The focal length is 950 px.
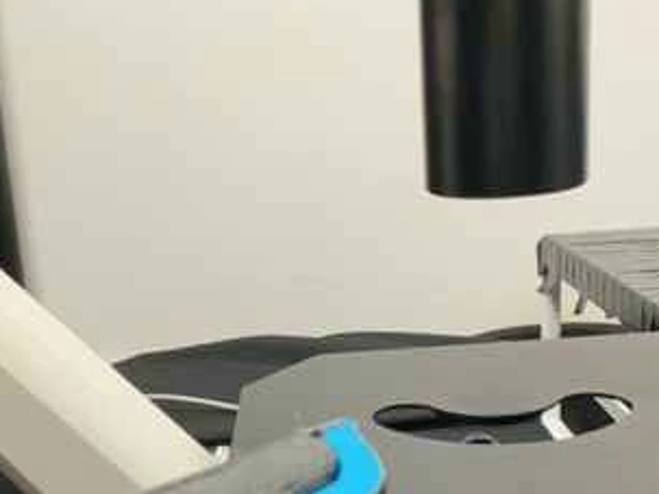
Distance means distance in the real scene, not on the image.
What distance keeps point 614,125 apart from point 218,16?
0.456m

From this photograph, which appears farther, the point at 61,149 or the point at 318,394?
the point at 61,149

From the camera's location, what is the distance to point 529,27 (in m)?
0.255

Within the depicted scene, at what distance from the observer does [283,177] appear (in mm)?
1131

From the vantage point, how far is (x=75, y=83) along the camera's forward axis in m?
1.122

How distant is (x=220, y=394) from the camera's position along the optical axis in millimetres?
837

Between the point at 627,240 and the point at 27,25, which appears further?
the point at 27,25

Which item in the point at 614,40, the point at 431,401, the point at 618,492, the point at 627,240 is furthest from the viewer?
the point at 614,40

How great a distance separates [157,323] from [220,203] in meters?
0.173

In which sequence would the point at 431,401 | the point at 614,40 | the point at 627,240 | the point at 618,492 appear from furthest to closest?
the point at 614,40 > the point at 627,240 > the point at 431,401 > the point at 618,492

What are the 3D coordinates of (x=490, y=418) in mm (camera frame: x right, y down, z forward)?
(53, 58, 319)

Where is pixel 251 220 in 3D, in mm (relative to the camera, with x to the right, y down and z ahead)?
(-94, -31, 1143)

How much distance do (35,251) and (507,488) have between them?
3.239 feet

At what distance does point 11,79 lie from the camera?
112.3 cm

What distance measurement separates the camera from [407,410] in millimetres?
333

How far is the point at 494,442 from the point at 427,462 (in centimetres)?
2.8

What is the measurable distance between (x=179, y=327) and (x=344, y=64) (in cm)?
37.4

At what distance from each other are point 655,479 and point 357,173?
87.2 centimetres

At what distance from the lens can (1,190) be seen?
1.128m

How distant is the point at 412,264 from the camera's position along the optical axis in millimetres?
1138

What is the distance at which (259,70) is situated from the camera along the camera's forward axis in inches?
43.82

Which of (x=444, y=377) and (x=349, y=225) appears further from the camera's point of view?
(x=349, y=225)

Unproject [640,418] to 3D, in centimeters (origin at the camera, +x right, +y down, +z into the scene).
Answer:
(9.8, 5.5, 31.0)
